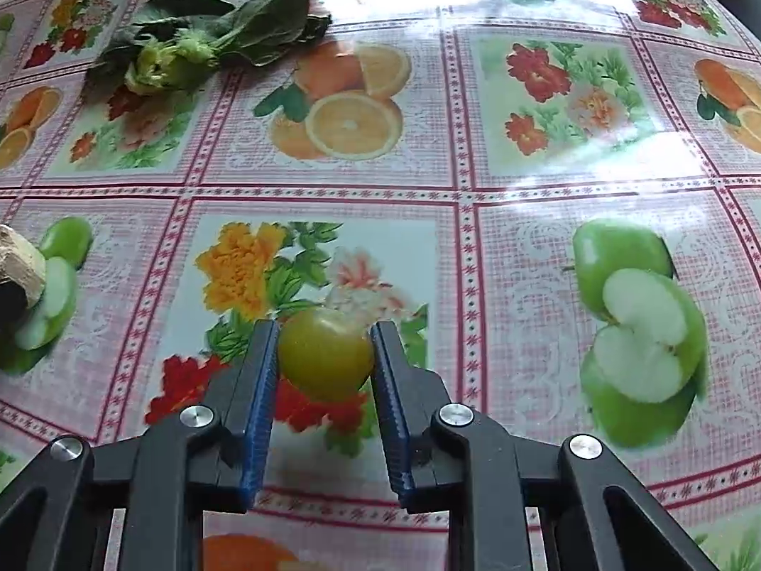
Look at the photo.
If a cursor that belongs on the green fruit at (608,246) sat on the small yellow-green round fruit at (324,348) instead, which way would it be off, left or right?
left

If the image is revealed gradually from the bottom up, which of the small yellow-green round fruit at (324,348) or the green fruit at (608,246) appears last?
the green fruit

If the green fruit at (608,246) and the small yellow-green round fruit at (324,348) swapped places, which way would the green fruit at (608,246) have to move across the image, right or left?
left

